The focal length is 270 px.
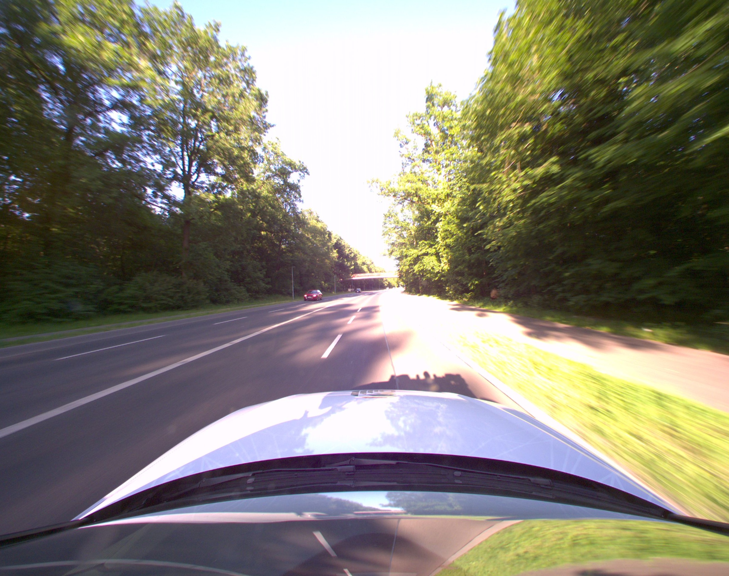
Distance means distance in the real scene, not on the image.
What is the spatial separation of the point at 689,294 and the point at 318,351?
382 inches

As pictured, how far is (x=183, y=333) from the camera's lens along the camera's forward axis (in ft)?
31.6

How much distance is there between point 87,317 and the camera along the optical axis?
51.1 feet

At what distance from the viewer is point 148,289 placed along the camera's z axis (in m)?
19.1

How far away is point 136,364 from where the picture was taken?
5611mm

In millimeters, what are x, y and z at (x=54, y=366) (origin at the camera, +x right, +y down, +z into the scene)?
(-6430, 1609, 5566)

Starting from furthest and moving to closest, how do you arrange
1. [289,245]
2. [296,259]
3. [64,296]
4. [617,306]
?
[289,245]
[296,259]
[64,296]
[617,306]

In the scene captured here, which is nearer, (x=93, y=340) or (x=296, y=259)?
(x=93, y=340)

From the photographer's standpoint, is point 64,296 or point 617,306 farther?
point 64,296

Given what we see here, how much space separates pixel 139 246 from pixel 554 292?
30011 millimetres

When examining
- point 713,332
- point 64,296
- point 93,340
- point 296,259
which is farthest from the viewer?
point 296,259

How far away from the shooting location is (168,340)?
27.3 ft

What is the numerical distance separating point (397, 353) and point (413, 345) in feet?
3.43

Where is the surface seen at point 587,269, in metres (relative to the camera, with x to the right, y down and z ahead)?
(7.56, -0.58, 9.48)

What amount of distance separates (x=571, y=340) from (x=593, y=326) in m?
2.63

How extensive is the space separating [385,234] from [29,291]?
1626 inches

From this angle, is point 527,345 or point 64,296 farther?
point 64,296

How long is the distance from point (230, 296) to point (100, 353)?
82.3 feet

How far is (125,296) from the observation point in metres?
17.1

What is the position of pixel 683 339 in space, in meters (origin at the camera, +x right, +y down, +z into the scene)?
(7.38, 1.24, 6.42)

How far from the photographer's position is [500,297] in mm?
18346

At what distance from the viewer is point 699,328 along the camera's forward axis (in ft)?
22.8

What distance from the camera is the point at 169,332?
9984 millimetres
